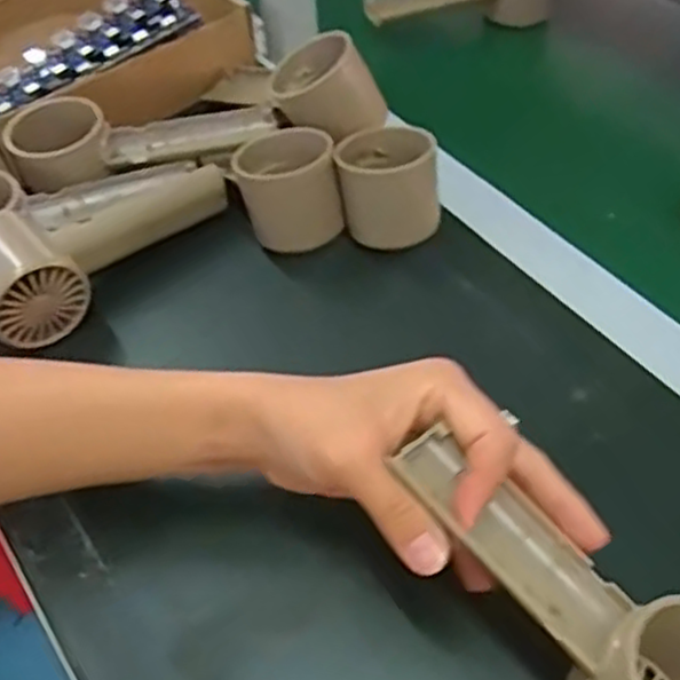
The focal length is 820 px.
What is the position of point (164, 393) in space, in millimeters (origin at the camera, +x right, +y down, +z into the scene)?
(-72, 22, 348)

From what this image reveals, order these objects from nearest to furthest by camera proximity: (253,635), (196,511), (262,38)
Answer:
(253,635)
(196,511)
(262,38)

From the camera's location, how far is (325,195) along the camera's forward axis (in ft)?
1.565

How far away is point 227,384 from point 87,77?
30.5 cm

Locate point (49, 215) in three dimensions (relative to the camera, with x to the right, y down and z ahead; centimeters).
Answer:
(-17.0, -7.3, 50.4)

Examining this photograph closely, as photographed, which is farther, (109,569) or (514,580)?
(109,569)

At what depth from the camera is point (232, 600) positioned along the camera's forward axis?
0.356m

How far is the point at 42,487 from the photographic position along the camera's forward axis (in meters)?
0.362

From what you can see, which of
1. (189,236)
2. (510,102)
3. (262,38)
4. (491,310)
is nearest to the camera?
(491,310)

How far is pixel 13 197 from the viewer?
1.546ft

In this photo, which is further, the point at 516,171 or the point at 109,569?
the point at 516,171

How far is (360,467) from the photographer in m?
0.308

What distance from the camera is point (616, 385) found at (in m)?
0.404

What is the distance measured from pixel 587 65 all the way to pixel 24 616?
1.020 meters

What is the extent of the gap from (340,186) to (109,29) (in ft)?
0.687

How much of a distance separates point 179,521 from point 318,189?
200mm

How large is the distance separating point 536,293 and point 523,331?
22 mm

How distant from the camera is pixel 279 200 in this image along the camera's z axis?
474 mm

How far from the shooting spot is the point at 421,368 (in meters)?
0.330

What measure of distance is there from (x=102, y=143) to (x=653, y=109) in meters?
0.504

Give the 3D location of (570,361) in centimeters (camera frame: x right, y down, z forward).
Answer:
(12.1, 1.1, 42.4)

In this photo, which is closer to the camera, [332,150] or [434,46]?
[332,150]

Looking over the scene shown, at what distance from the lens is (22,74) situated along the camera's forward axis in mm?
548
